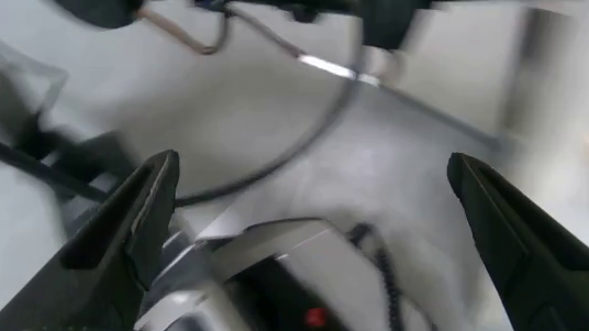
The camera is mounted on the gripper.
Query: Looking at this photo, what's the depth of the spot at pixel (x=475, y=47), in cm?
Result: 58.4 cm from the camera.
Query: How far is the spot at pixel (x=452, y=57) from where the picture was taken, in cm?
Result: Close to 63.2 cm.
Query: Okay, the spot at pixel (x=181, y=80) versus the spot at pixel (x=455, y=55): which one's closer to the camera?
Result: Closer: the spot at pixel (x=455, y=55)
